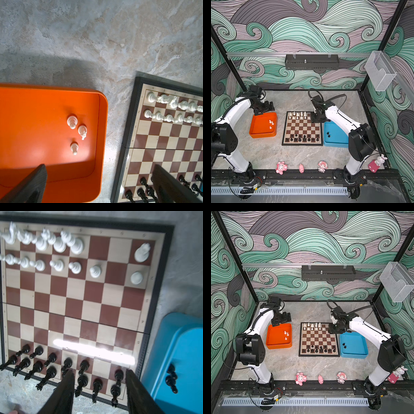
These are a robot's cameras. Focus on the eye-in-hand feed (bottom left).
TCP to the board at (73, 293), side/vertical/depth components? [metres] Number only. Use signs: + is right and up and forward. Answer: [-0.042, 0.025, 0.123]
